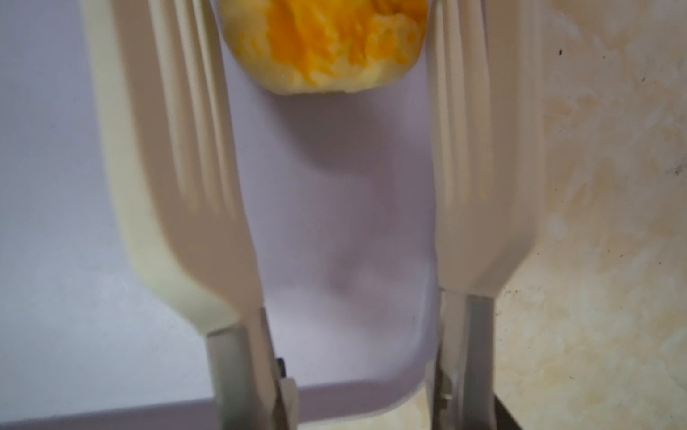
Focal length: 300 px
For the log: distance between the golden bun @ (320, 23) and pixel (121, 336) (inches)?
Roughly 4.8 inches.
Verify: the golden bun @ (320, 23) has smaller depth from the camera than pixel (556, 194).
Yes.
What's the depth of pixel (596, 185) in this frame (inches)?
Roughly 6.1 inches.
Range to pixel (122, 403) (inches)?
Roughly 4.9 inches.
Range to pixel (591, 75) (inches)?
Roughly 5.5 inches.
